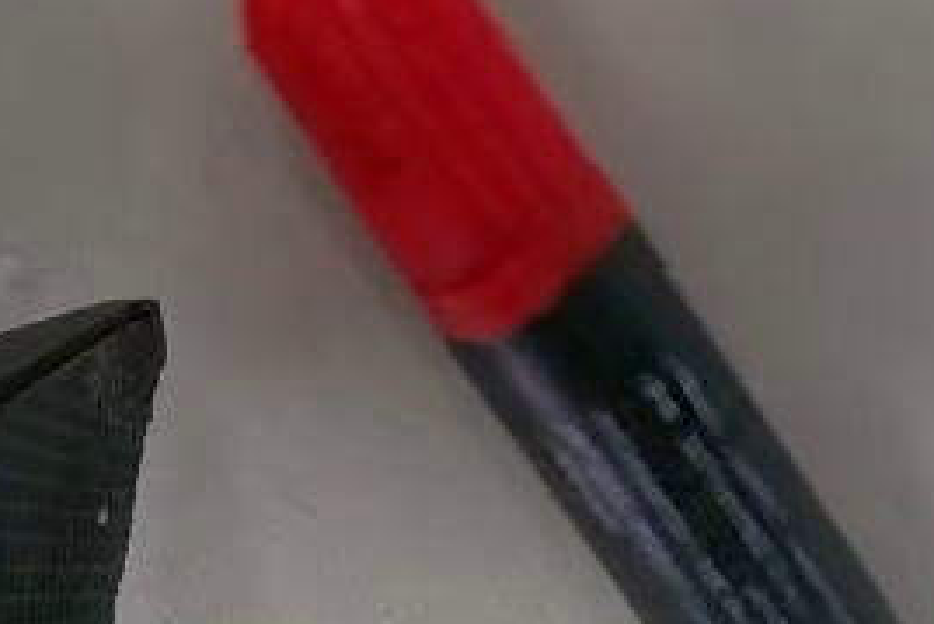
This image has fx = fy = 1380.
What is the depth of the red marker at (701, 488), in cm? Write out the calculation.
True size: about 1.7 cm
Opposite edges: (599, 559), (775, 439)
Size in the image = sqrt((775 - 599)^2 + (559 - 439)^2) = 213 px
Distance from the camera = focal length * true size / size in the image = 1380 * 1.7 / 213 = 11.0 cm
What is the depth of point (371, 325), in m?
0.12
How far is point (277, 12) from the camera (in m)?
0.11
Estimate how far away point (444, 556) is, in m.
0.12
